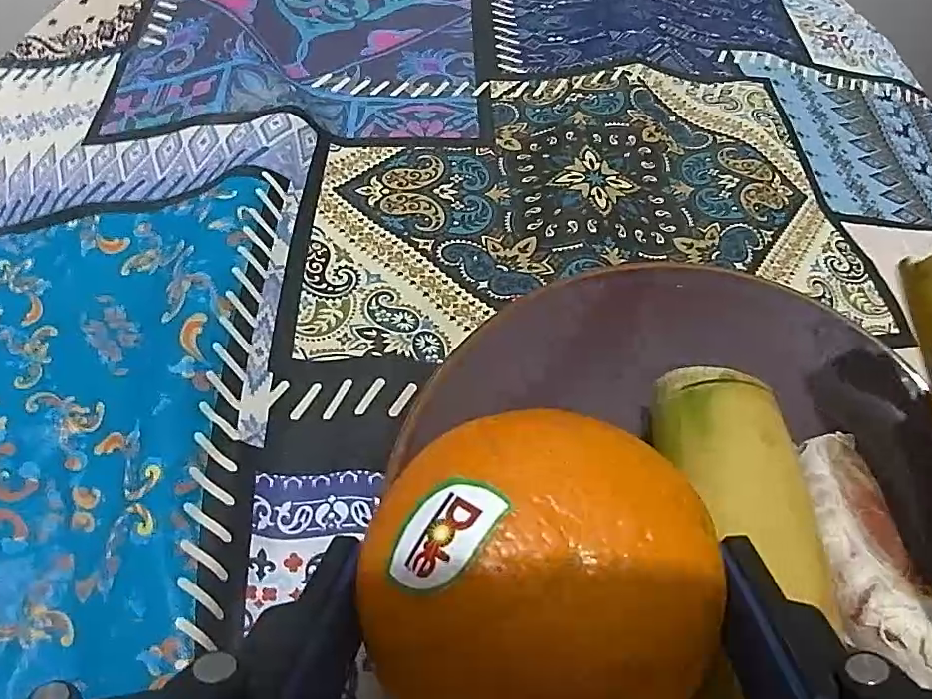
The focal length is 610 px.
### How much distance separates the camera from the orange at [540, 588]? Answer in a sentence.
The camera's distance to the orange at [540, 588] comes out to 8.4 cm.

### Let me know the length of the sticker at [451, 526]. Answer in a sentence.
The physical length of the sticker at [451, 526] comes to roughly 1.9 cm.

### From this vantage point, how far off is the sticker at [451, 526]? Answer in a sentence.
Relative to the camera, the sticker at [451, 526] sits at a depth of 8.8 cm.

